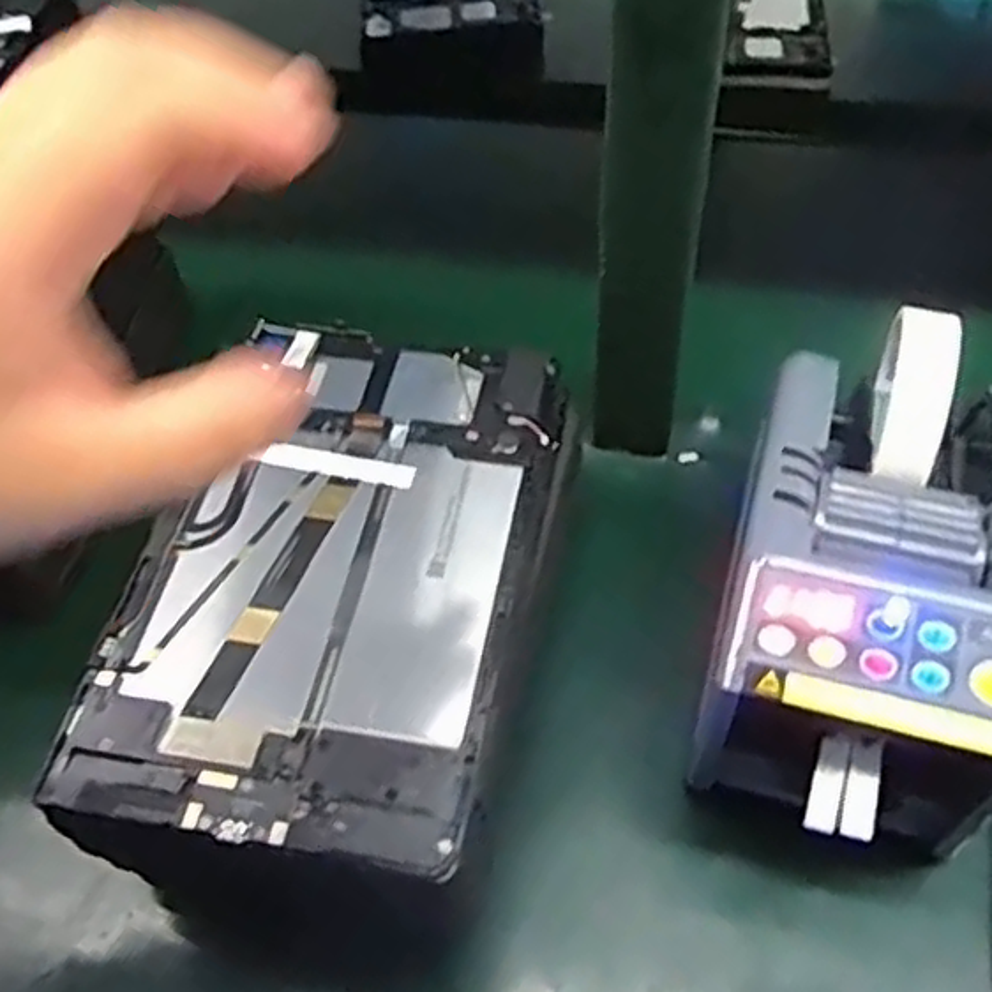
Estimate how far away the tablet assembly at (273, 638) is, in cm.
41.1
